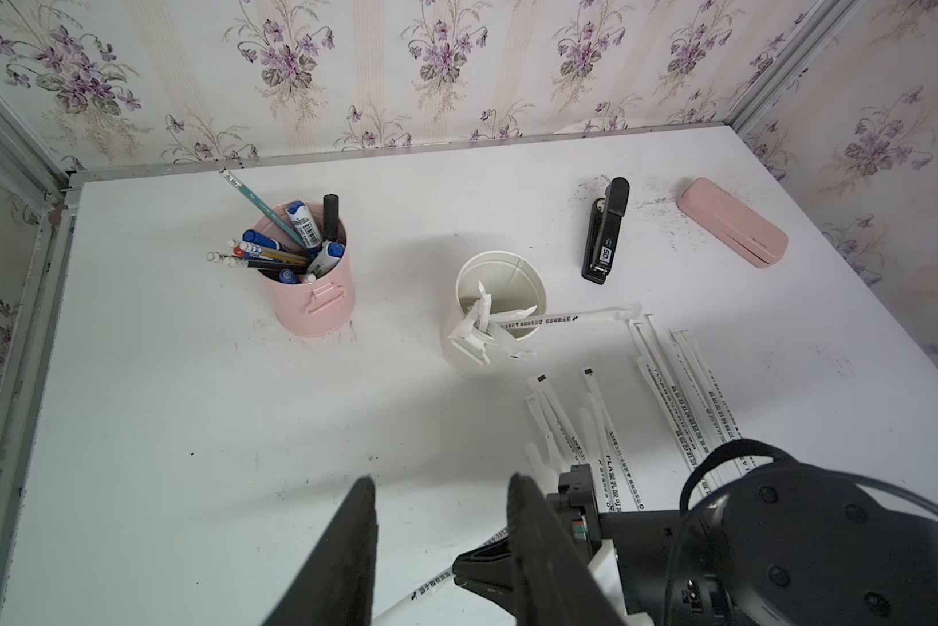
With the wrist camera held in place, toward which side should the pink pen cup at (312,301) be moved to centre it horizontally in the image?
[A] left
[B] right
[B] right
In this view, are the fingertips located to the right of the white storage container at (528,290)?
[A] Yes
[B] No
[B] No
